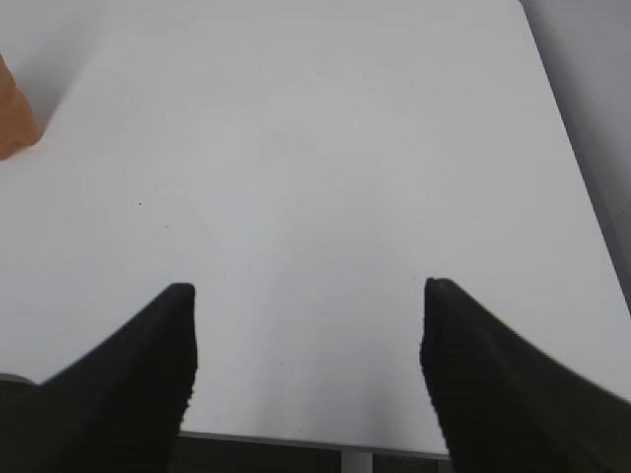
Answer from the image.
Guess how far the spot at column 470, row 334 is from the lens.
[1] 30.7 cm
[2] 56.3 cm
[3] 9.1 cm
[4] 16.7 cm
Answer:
[3] 9.1 cm
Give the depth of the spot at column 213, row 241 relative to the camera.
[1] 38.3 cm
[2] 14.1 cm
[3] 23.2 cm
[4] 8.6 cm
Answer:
[1] 38.3 cm
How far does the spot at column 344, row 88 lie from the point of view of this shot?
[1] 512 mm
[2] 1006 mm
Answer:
[1] 512 mm
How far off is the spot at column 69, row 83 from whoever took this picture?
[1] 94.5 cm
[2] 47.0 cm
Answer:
[2] 47.0 cm
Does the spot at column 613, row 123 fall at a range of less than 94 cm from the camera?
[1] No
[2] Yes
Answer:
[2] Yes
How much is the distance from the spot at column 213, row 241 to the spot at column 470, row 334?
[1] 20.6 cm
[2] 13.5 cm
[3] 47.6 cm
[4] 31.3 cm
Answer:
[4] 31.3 cm
